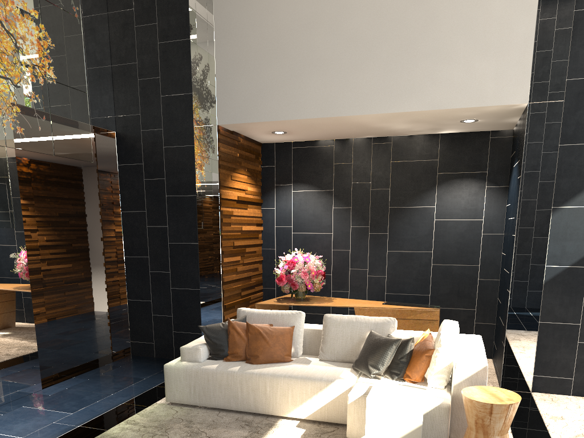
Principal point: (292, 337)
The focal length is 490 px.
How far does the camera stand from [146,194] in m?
6.02

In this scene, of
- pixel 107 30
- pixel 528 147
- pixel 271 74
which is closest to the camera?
pixel 528 147

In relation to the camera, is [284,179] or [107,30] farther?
[284,179]

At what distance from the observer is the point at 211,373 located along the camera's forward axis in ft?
14.7

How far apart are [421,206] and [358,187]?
2.81ft

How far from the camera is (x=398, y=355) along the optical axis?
161 inches

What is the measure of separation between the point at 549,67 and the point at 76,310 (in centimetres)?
851

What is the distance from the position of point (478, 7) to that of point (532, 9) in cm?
47

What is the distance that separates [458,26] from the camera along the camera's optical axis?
4.63m

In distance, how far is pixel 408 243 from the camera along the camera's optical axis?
6.42 metres

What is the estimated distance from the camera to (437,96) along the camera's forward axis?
480cm

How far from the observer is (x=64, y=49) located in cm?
396

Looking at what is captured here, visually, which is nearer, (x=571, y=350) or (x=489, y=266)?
(x=571, y=350)

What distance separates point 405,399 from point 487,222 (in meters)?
3.54

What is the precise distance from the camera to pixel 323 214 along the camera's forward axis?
6.69 metres

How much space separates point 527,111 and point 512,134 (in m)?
1.28

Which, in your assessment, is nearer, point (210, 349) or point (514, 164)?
point (210, 349)

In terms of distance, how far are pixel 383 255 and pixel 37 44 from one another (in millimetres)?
4376

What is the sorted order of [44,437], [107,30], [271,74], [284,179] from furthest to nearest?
1. [284,179]
2. [107,30]
3. [271,74]
4. [44,437]

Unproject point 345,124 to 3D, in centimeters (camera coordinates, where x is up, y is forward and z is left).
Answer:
(239, 553, -60)

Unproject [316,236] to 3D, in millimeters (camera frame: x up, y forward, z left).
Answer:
(1389, 6781, -334)

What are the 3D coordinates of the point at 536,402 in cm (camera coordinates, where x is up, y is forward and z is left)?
(-64, 478, -238)

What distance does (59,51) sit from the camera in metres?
3.91
